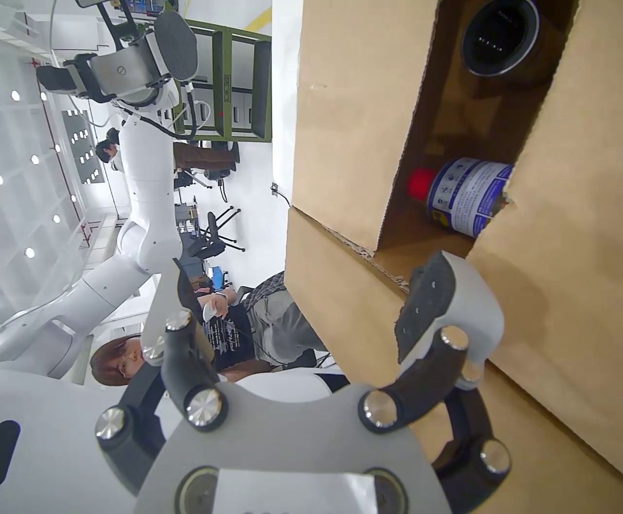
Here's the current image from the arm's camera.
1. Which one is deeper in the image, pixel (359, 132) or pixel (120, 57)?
pixel (120, 57)
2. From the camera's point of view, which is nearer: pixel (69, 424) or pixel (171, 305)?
pixel (171, 305)
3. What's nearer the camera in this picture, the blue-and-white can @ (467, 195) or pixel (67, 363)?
blue-and-white can @ (467, 195)
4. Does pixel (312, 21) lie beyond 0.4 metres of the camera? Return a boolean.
False
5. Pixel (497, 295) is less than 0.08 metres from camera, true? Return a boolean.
False
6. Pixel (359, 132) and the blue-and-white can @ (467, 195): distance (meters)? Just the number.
0.104
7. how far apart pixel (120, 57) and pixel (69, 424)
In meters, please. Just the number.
0.427
